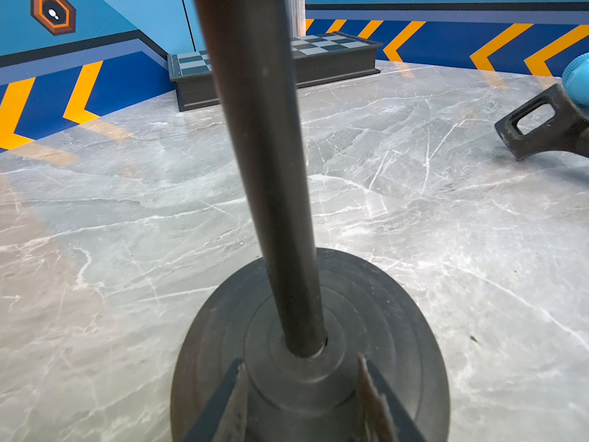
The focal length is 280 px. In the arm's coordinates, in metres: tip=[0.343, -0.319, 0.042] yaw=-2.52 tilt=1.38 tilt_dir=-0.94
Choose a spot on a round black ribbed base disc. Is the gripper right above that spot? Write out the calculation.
Round black ribbed base disc: at (301, 393)
Where the gripper would land: (303, 375)
Offset right in the picture ~ -0.001 m
Offset up in the picture ~ -0.005 m
Picture right, in the arm's axes = (cos(yaw), sin(yaw)) = (cos(-2.52), sin(-2.52)) = (-0.813, -0.582)
Picture up, in the arm's axes = (-sin(yaw), cos(yaw)) = (0.582, -0.813)
Move = offset right * picture right + offset up * picture up = -0.001 * (-0.813, -0.582) + (-0.005) * (0.582, -0.813) = (-0.002, 0.005) m
Target = tip + move = (0.343, -0.319) + (-0.002, 0.005) = (0.341, -0.314) m
Distance to move = sqrt((-0.002)**2 + 0.005**2) = 0.005 m
Lined up (within 0.02 m)? 0.005 < 0.02, so yes
